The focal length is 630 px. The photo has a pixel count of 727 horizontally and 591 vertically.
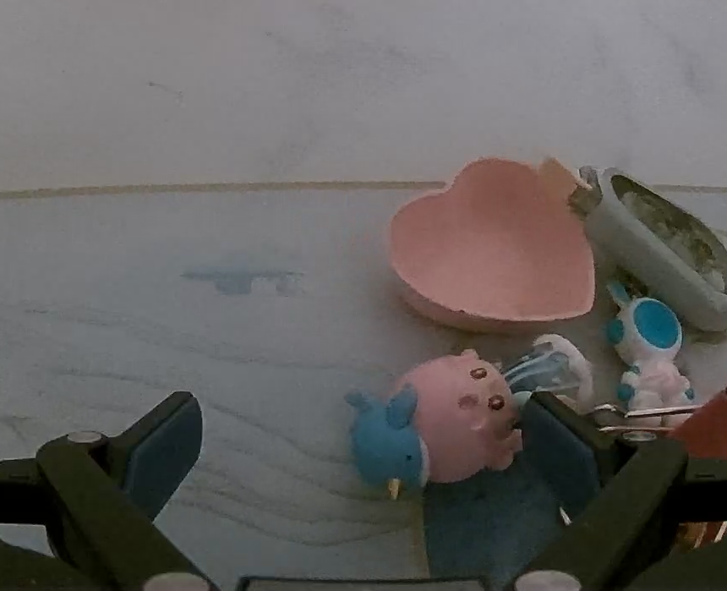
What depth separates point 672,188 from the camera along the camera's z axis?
0.25 m

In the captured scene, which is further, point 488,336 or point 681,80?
point 681,80

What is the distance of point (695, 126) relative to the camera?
278 mm

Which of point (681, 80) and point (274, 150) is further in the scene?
point (681, 80)

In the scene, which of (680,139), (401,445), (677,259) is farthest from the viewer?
(680,139)

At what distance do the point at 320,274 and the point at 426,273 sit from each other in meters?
0.03

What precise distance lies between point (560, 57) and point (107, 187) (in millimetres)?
225

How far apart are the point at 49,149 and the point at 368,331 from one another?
0.14m

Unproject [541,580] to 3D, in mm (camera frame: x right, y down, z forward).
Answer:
(20, 32, 63)

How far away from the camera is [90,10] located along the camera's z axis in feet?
0.85

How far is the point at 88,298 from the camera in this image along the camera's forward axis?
17.5 cm

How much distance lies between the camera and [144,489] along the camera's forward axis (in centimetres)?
10.0

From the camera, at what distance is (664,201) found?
21.4 cm

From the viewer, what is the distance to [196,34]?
0.26m

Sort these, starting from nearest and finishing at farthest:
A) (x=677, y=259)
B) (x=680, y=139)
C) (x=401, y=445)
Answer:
(x=401, y=445)
(x=677, y=259)
(x=680, y=139)

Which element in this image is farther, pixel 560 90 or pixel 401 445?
pixel 560 90

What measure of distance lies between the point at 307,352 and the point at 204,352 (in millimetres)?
29

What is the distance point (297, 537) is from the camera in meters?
0.15

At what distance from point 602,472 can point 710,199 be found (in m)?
0.21

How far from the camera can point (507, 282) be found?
7.62 inches

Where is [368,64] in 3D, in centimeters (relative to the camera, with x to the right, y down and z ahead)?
(0.2, -10.2, 26.4)

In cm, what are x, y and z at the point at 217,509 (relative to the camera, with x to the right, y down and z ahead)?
(-3.6, 5.4, 14.8)

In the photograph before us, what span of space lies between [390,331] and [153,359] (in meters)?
0.07
